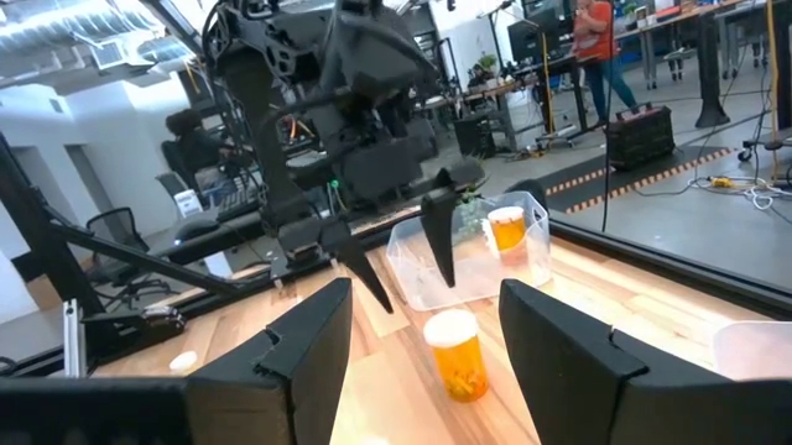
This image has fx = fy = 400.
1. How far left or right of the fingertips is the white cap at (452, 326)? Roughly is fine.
Around 4 cm to the right.
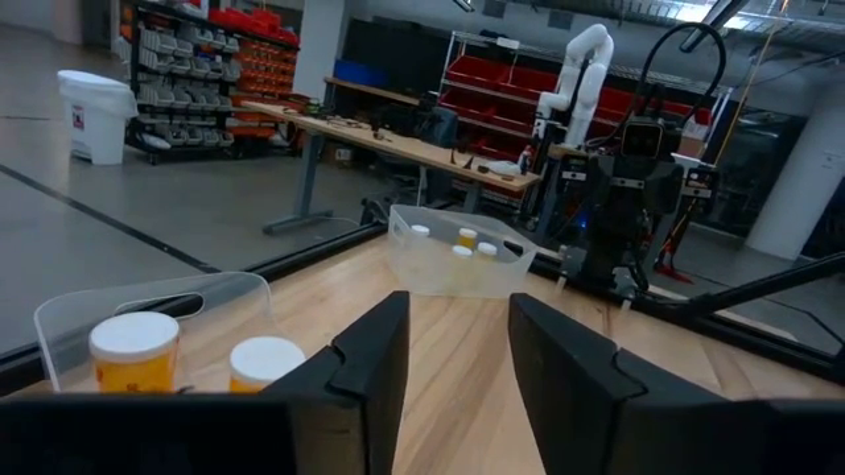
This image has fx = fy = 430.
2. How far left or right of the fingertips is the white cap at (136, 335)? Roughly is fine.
Around 18 cm to the left.
